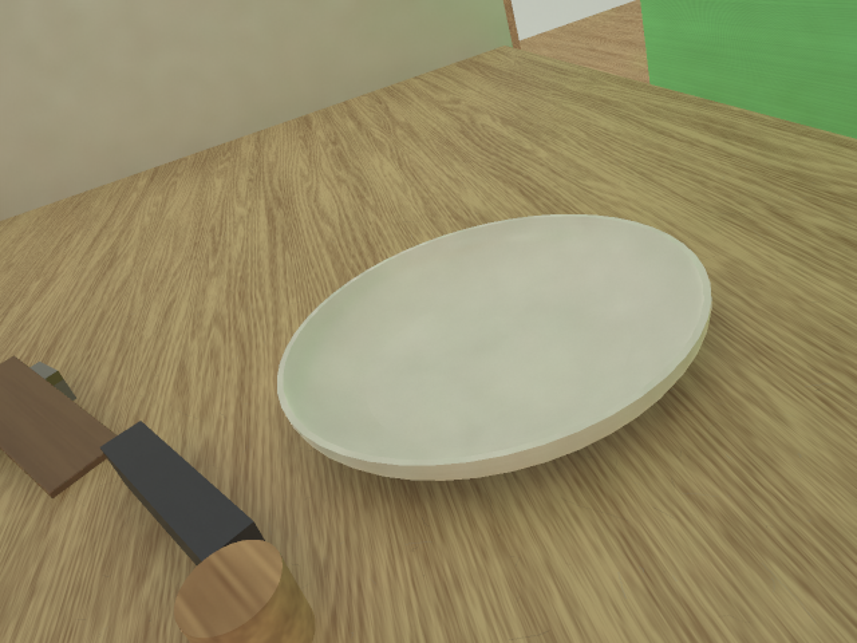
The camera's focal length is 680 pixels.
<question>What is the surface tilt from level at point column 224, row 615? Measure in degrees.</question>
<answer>Approx. 0°</answer>
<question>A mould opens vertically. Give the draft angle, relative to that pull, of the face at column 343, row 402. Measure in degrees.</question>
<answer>Approx. 70°</answer>
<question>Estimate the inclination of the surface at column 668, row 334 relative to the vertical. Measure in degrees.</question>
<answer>Approx. 66°</answer>
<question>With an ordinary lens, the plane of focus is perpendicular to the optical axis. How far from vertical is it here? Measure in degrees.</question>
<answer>Approx. 29°</answer>
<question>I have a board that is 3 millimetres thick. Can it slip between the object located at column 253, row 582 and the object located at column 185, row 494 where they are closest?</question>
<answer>Yes</answer>
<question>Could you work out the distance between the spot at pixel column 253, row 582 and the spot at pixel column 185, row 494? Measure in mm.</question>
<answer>Approx. 71 millimetres</answer>
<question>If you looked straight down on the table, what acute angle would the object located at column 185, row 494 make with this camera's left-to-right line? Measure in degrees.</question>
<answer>Approx. 47°</answer>
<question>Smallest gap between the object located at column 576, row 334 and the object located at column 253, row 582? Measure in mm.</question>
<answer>Approx. 45 millimetres</answer>
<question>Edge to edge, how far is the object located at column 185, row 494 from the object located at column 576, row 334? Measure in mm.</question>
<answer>Approx. 38 millimetres</answer>
